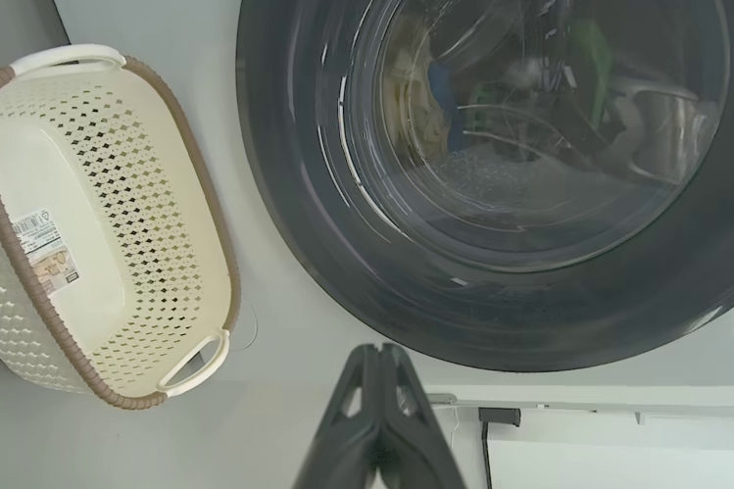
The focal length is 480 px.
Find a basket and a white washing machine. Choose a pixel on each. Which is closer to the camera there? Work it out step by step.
Basket: pixel (56, 182), depth ≈ 49.3 cm
White washing machine: pixel (600, 165), depth ≈ 42.5 cm
Compare the depths: 42.5 < 49.3
Closer to the camera: white washing machine
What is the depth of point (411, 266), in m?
0.48
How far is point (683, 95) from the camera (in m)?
0.38
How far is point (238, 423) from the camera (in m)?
0.78
